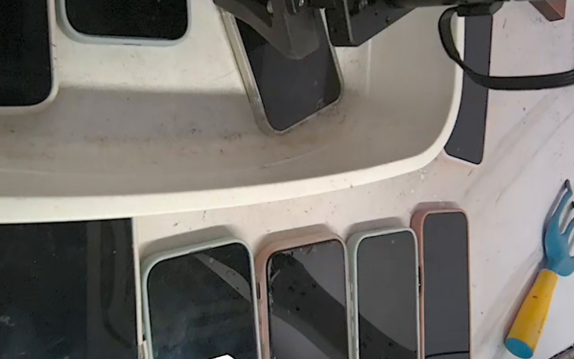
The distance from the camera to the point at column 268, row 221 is 34 centimetres.
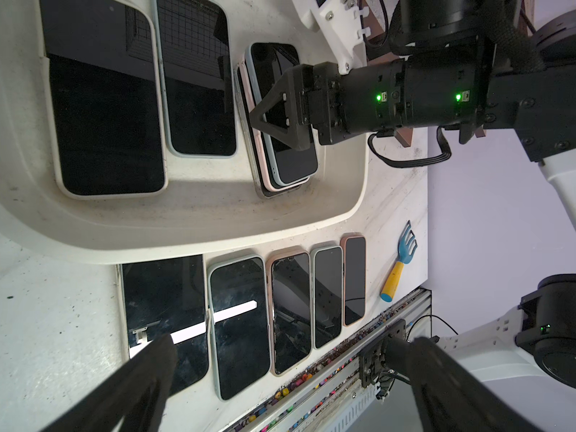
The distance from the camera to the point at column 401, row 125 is 20 centimetres.
